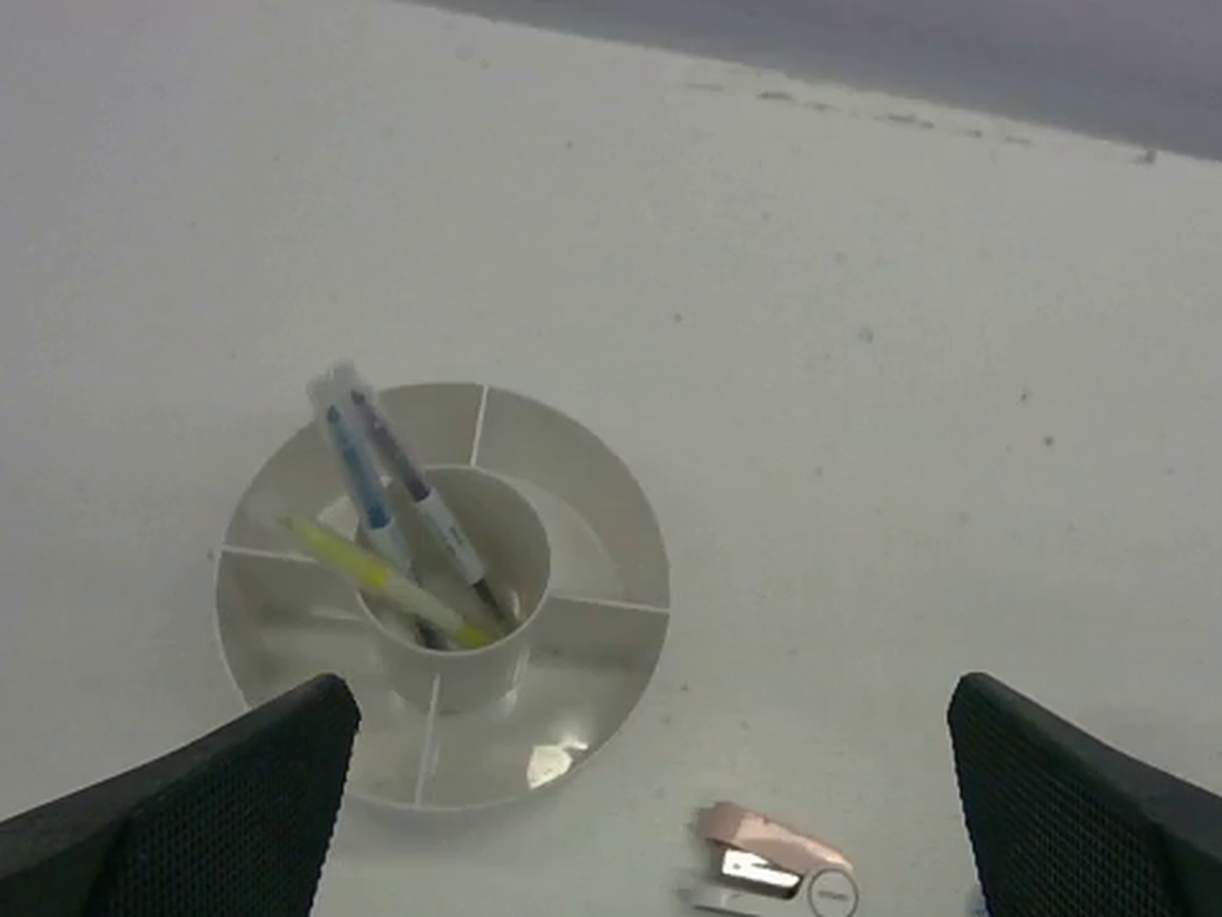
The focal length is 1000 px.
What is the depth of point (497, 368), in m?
0.46
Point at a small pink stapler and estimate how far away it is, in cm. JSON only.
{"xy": [777, 874], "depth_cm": 38.8}
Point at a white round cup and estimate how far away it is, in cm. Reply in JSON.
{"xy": [451, 681], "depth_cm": 31.7}
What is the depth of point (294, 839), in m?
0.12
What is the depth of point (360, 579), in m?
0.29
